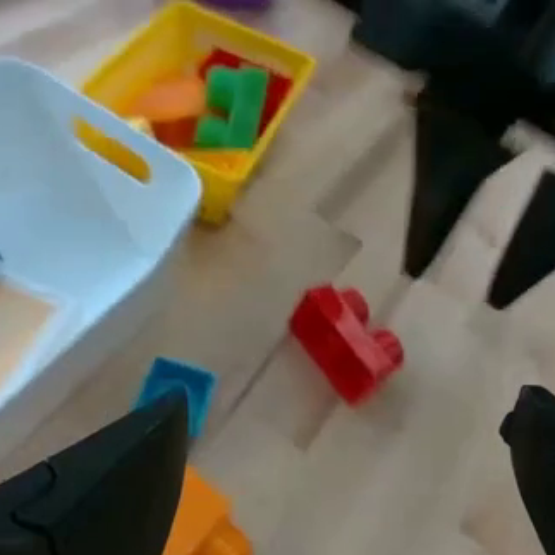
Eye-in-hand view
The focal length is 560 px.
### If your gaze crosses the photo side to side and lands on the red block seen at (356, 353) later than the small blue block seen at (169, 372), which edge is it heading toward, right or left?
right

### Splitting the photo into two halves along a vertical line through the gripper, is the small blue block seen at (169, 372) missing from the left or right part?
right

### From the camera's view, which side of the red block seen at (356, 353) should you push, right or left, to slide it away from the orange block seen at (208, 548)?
left

